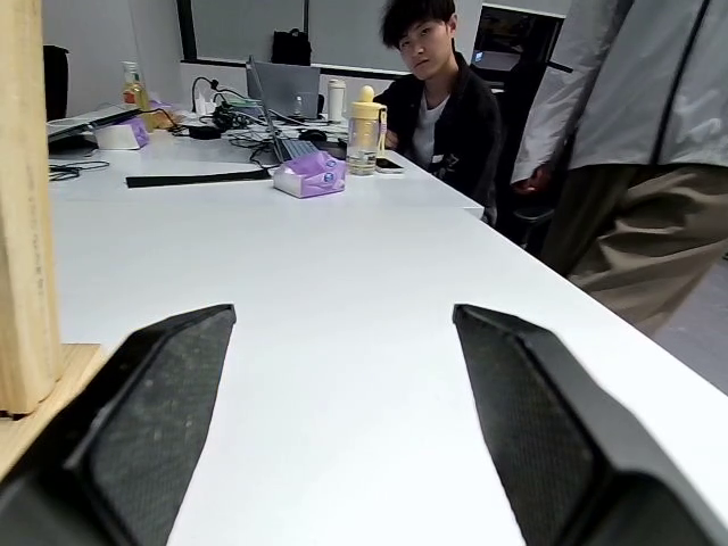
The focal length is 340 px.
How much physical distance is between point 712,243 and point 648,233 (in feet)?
0.421

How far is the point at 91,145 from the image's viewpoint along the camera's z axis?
0.840m

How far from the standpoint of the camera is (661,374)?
274 mm

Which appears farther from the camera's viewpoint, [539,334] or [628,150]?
[628,150]

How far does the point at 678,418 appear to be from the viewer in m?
0.237

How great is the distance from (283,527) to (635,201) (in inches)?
38.71

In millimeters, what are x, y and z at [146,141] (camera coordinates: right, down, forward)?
(-534, -382, 871)

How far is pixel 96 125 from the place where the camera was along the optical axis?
80.6 centimetres

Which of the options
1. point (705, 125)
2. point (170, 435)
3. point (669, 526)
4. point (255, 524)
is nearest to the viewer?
point (669, 526)

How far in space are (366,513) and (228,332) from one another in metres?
0.133

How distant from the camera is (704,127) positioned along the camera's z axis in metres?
0.695

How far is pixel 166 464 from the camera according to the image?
66 millimetres

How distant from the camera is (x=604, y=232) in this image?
861mm

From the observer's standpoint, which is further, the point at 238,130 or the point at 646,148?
the point at 238,130

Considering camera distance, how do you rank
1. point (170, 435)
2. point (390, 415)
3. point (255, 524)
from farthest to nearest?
point (390, 415) → point (255, 524) → point (170, 435)

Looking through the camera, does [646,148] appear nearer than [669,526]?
No

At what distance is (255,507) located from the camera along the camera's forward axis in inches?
6.77

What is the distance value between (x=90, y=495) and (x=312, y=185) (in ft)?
2.041

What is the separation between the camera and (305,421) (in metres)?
0.218

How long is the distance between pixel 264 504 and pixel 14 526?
151 millimetres

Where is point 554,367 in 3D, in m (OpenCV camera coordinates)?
(0.035, 0.013, 0.062)

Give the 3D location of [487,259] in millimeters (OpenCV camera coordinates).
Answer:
(166, -43, 443)

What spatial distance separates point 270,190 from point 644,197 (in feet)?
2.717
